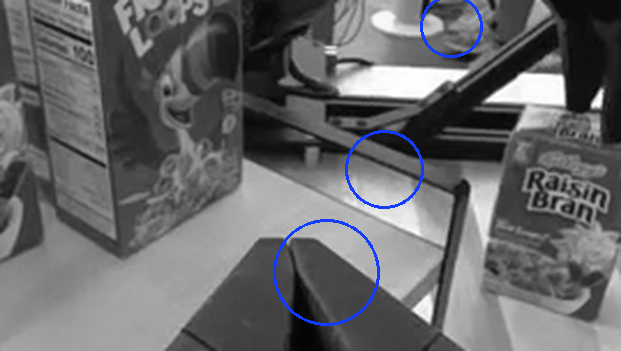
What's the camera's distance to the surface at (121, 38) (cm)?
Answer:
24.7
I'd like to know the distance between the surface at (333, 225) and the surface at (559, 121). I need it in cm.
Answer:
20.4
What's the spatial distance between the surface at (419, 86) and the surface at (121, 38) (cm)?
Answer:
53.6
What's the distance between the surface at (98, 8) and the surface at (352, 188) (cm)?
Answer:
40.0
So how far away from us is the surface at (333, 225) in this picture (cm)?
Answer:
32.1
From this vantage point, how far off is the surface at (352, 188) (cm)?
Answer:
61.7
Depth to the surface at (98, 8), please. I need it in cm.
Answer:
23.5
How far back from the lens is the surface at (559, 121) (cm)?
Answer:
46.2
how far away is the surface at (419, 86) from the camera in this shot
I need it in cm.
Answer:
75.4
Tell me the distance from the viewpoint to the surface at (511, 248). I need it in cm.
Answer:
49.6
